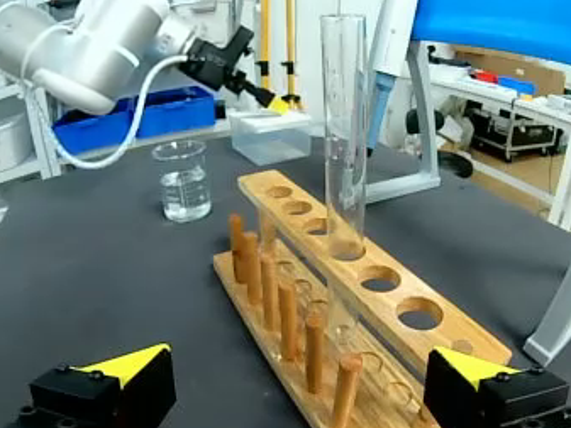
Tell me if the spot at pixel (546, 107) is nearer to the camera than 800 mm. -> No
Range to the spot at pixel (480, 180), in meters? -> The spot at pixel (480, 180) sits about 2.442 m away.
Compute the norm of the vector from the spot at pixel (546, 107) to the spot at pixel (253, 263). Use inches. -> I'd say 71.8 in.
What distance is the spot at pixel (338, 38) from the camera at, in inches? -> Looks like 5.4 in.
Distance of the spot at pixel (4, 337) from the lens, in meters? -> Close to 0.237 m.
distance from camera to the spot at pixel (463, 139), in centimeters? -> About 274.1 cm from the camera.
